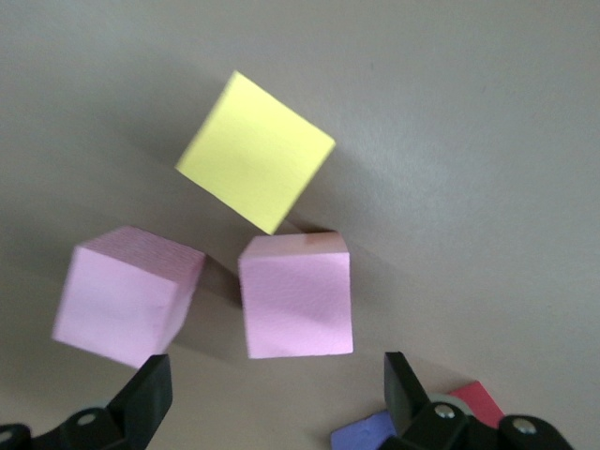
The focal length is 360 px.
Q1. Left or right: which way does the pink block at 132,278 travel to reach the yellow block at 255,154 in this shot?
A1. right

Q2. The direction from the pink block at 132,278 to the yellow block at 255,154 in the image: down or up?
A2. up

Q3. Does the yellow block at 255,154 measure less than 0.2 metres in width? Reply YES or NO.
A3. YES

